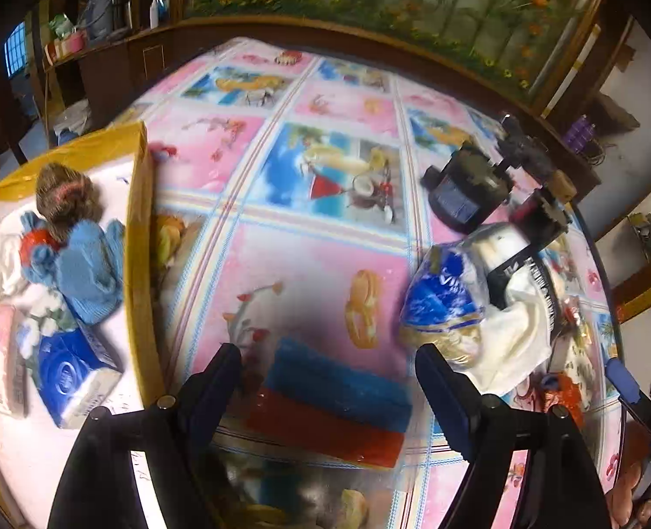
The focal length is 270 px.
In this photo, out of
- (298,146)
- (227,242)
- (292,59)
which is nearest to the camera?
(227,242)

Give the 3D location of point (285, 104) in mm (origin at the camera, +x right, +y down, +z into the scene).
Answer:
(-48, -194, 279)

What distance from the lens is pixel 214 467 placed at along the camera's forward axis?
0.338 ft

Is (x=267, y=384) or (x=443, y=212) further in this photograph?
(x=443, y=212)

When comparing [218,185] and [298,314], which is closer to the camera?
[298,314]

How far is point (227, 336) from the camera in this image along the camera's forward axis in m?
0.14

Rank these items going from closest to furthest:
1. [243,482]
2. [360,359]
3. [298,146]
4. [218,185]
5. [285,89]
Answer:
[243,482] < [360,359] < [218,185] < [298,146] < [285,89]

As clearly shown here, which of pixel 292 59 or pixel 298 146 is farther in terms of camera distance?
pixel 292 59

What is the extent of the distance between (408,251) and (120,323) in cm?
20.9

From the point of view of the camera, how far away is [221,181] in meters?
0.20

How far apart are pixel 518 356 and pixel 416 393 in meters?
0.08

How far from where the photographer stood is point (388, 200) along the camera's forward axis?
0.22 meters

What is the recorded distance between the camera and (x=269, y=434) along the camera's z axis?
0.390ft

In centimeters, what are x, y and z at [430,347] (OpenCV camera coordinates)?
(4.5, 3.5, 10.3)

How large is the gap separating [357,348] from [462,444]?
3.86 inches

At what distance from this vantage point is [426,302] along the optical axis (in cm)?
15.0

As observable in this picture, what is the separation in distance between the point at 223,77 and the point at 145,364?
380mm

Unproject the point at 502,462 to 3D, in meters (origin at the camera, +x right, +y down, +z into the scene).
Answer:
(0.044, 0.049, 0.041)

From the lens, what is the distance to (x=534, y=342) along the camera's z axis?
13.9 centimetres

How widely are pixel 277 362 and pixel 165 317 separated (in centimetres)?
7.5

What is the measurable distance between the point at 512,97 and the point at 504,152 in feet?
3.39

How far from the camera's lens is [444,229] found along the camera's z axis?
220mm

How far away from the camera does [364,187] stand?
0.739 feet
